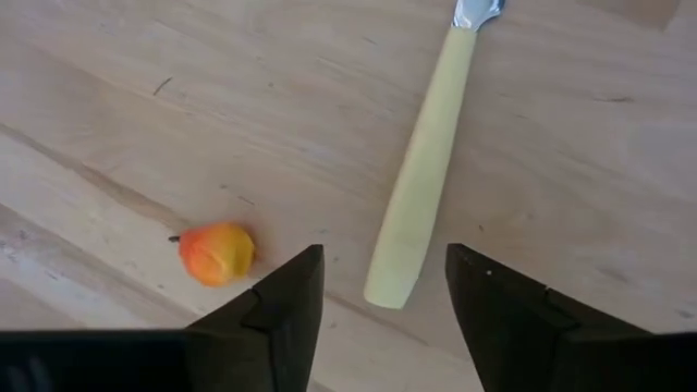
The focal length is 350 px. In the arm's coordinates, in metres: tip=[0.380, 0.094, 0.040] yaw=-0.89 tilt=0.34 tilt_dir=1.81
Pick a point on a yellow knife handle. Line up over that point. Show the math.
Yellow knife handle: at (420, 196)
Where the gripper would land: (401, 229)
Gap right in the image ≈ 0.007 m
Gap up in the image ≈ 0.014 m
Image right, in the arm's axes = (cos(yaw), sin(yaw)) = (cos(-0.89), sin(-0.89)) = (0.629, -0.777)
Image up, in the arm's axes = (-sin(yaw), cos(yaw)) = (0.777, 0.629)
Move = gap right · image right + gap up · image up = 0.007 · (0.629, -0.777) + 0.014 · (0.777, 0.629) = (0.015, 0.003) m
Goal = tip + move = (0.380, 0.094) + (0.015, 0.003) = (0.395, 0.097) m
Distance to move = √(0.015² + 0.003²) = 0.015 m
Lined up before the move (within 0.02 m)? 0.015 < 0.02, so yes
